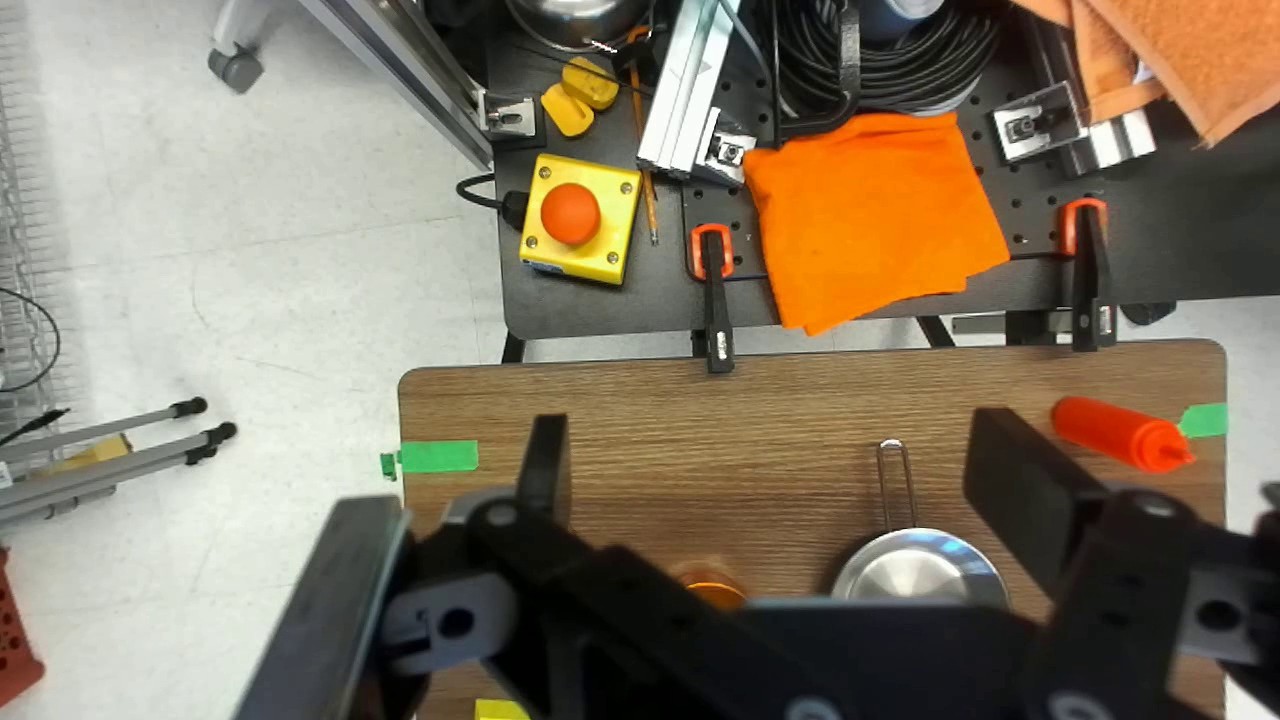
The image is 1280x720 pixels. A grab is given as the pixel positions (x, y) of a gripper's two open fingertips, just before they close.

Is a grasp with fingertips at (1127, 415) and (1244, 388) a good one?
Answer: No

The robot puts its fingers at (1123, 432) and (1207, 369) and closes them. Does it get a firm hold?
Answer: No

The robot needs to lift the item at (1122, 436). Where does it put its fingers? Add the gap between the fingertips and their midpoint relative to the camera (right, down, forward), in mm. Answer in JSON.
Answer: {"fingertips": [[1112, 475], [1142, 398]], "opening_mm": 55, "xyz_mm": [325, 52, 487]}

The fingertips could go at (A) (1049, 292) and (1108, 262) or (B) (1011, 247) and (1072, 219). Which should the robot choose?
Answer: A

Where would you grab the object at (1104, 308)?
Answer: [[1044, 278], [1114, 266]]

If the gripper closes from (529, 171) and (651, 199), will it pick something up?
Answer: Yes

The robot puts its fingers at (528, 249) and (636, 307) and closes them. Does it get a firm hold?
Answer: No

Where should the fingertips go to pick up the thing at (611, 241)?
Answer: [[520, 208], [645, 234]]

